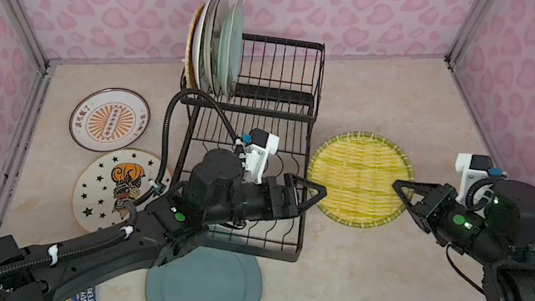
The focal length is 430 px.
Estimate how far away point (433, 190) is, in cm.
66.9
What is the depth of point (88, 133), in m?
1.069
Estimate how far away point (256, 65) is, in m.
0.929
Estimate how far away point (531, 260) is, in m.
0.536
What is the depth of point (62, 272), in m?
0.461
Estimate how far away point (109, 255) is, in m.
0.505
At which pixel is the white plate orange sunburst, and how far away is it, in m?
(104, 119), 1.092 m
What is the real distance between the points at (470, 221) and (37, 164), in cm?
89.6
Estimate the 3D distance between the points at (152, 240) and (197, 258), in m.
0.351
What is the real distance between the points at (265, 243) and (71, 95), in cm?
64.2
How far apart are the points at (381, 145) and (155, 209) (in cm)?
42.0
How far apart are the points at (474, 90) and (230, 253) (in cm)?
81.8
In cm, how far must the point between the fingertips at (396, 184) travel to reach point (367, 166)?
5.9
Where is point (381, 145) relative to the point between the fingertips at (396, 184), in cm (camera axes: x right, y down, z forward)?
-1.0, -6.1, 4.0
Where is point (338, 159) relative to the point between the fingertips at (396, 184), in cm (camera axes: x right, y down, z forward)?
-8.3, -3.3, 5.4
